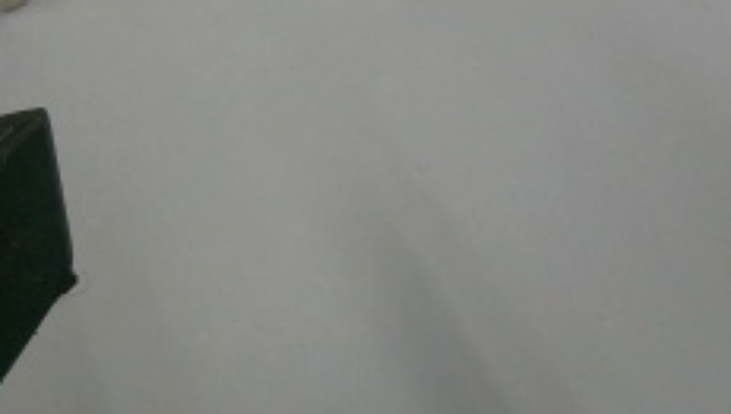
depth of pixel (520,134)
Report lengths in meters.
0.213 m from the camera.
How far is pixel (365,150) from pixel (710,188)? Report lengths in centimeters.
Roughly 10.2 cm in a straight line.
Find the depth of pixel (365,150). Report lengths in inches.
Close to 8.4 in.
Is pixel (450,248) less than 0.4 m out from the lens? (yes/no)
Yes.
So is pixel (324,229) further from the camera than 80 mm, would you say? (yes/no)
Yes.
